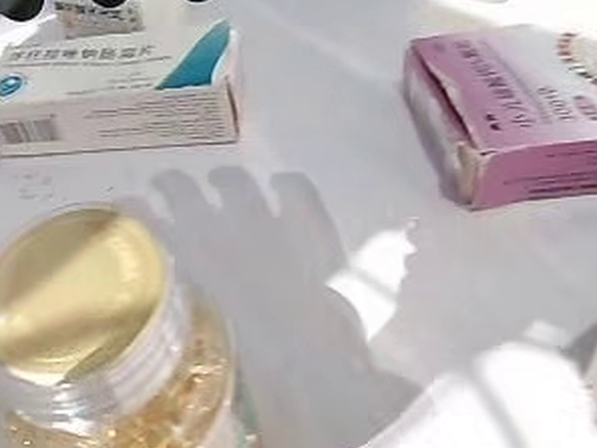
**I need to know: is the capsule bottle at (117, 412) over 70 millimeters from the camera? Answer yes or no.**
Yes

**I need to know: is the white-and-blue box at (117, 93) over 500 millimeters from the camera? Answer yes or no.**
No

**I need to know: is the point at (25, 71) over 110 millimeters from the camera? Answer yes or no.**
Yes

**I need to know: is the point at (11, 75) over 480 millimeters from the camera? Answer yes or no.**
No

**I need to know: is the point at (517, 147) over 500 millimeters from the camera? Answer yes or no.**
No

